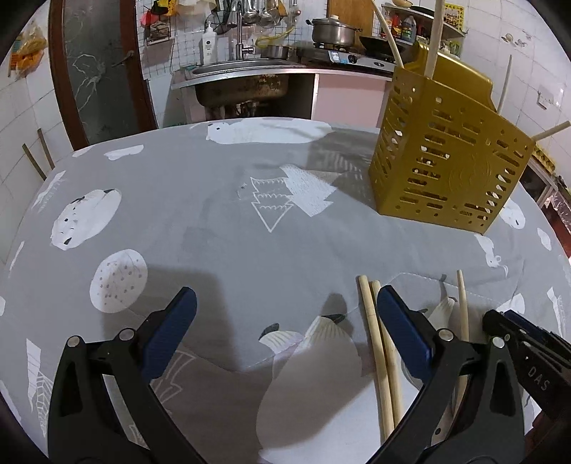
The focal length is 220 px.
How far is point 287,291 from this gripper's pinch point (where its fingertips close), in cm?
1.2

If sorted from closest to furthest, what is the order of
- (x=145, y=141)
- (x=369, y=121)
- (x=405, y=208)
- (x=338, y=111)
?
(x=405, y=208)
(x=145, y=141)
(x=338, y=111)
(x=369, y=121)

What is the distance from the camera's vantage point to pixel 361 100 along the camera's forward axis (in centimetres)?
105.0

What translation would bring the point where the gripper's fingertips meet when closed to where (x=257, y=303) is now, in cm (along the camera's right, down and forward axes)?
(-1.7, 1.4, 0.3)

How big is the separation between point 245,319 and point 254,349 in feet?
0.07

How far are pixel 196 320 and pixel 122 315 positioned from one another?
6.0 centimetres

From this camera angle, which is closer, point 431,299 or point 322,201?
point 431,299

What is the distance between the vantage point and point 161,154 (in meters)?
0.25

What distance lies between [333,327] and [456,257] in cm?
13.9

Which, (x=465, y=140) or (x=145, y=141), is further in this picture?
(x=145, y=141)

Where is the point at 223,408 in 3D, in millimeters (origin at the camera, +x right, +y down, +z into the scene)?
(-34, 101, 88)

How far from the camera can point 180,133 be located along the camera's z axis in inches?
11.15

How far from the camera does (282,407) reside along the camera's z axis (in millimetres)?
92

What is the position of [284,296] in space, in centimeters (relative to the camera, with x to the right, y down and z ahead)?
(0.0, 4.4, 13.8)

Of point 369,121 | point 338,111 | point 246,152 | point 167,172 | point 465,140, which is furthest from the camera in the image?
point 369,121

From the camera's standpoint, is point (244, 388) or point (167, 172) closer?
point (244, 388)

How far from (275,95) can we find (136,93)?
2.872 ft

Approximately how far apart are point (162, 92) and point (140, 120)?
226 mm

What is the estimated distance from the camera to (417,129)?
128 mm

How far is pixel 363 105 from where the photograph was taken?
3.559ft

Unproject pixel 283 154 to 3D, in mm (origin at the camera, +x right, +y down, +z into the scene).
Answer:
(-3, -84, 245)

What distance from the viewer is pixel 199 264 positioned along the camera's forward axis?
14.9cm

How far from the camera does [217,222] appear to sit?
0.17 m

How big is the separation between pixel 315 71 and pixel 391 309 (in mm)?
1006

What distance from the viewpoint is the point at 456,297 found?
5.21 inches

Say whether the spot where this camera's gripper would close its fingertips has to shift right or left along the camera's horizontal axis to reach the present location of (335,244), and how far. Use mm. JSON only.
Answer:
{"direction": "right", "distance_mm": 39}

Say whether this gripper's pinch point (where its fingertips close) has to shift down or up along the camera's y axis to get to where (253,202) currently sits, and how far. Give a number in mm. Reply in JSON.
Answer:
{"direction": "up", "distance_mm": 56}
